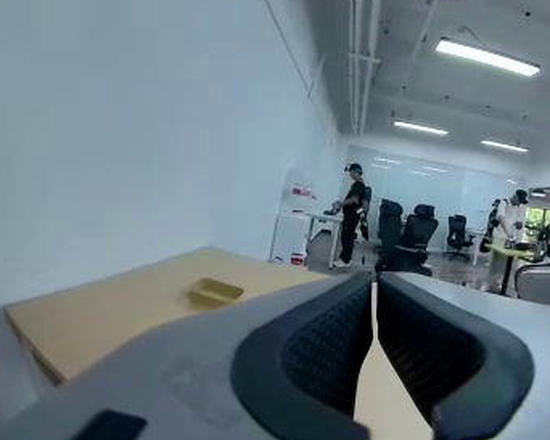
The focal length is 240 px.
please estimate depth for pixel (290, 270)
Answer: 119.8 centimetres
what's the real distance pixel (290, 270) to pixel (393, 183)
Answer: 373.5 centimetres
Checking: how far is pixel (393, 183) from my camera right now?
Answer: 415.6 centimetres
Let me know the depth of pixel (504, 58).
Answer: 117.4 centimetres
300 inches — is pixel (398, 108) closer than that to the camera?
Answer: yes
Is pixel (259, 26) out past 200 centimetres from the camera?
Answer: no
